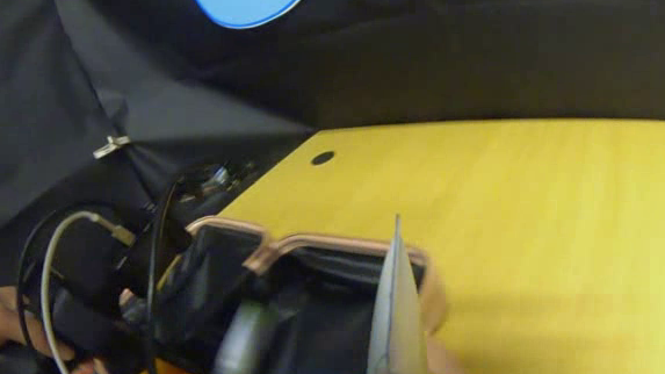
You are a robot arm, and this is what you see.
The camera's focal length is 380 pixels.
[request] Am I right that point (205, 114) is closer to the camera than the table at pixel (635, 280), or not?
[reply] no
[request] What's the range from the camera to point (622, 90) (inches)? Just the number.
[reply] 16.5
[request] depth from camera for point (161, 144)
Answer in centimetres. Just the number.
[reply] 87.5
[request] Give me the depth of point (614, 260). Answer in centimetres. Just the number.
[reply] 29.1
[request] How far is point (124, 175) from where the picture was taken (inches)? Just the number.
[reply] 32.8
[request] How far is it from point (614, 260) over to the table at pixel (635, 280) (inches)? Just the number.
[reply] 1.5
